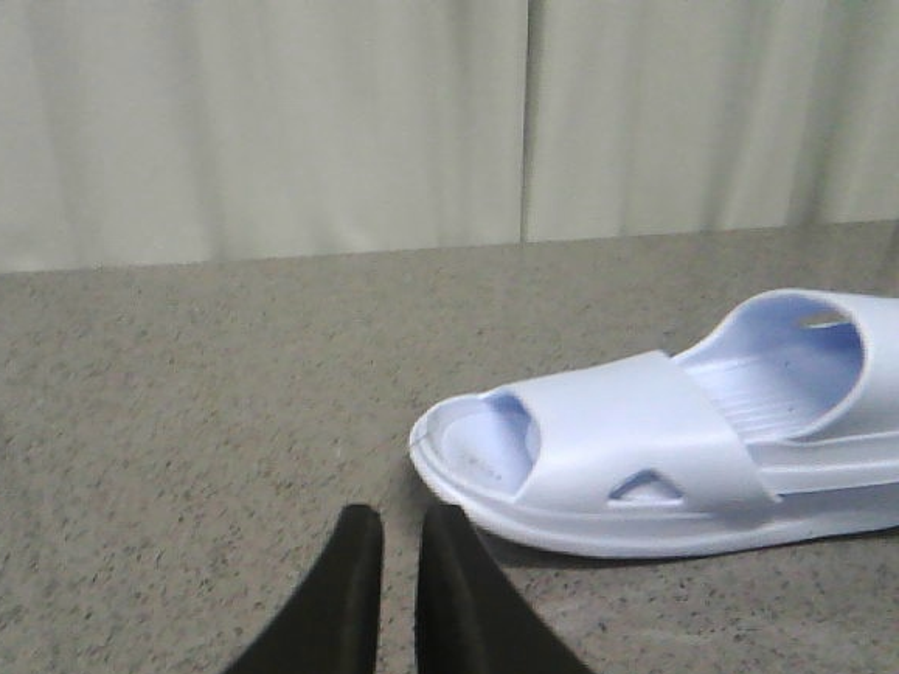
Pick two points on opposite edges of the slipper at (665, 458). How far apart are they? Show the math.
True span ≈ 9.1 cm
Opposite edges: (650, 353), (680, 554)
Apparent span = sqrt((680 - 650)^2 + (554 - 353)^2) = 203 px
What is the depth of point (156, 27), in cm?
51.6
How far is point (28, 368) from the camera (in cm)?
44.0
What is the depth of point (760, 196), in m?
0.700
